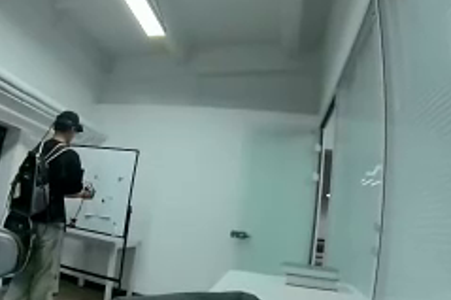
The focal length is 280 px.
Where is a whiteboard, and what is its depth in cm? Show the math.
Pixel: (106, 166)
Endpoints: (95, 231), (107, 147)
Apparent span = sqrt((107 - 95)^2 + (231 - 147)^2) = 85 px
Physical span ≈ 90.3 cm
Depth = focal length * physical span / apparent span = 280 * 90.3 / 85 = 297.5 cm
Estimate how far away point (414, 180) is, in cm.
85.0
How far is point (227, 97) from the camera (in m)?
3.57
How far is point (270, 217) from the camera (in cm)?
319.4
